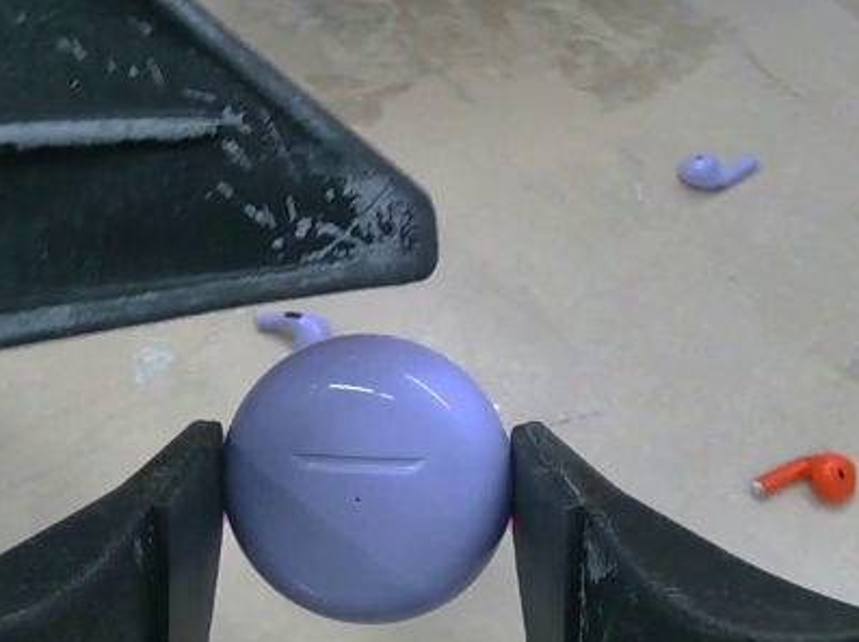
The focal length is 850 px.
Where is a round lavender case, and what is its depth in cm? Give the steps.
Location: (368, 450)
Endpoints: (367, 336), (367, 621)
Span in the image = 621 − 336 = 285 px
Real span ≈ 4.6 cm
Depth = focal length × real span / span in the image = 850 × 4.6 / 285 = 13.7 cm
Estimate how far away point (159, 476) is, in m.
0.115
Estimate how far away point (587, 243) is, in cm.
34.6
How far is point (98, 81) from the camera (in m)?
0.106
